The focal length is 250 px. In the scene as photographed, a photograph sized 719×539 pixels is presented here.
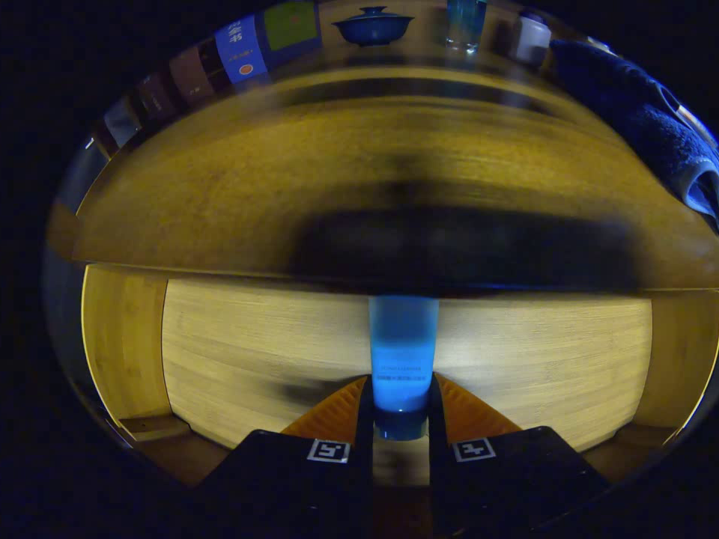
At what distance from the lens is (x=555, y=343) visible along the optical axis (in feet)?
0.396

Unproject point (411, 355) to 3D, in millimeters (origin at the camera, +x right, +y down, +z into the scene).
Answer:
(24, 48, 110)

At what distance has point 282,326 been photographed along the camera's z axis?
16.0cm

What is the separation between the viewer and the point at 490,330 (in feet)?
0.422

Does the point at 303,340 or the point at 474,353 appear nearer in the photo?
the point at 474,353

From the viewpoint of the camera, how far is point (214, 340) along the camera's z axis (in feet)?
0.547

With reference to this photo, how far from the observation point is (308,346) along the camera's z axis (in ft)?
0.506

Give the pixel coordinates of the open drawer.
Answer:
[120,337]

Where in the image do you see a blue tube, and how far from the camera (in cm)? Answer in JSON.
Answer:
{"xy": [404, 352], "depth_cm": 11.1}

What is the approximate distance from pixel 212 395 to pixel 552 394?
28.5cm

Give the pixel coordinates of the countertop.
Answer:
[216,188]

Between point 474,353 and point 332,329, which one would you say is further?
point 332,329

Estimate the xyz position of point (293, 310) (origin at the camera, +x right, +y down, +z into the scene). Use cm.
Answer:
(-4.5, 3.1, 15.9)

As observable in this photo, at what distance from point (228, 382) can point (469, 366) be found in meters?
0.187

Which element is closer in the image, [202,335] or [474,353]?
[474,353]

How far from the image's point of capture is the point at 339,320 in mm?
152

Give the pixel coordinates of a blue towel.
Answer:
(666,143)

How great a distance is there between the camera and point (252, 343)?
162mm

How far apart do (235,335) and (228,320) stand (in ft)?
0.046

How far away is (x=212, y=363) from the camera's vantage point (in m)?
0.163

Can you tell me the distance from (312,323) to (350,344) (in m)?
0.029
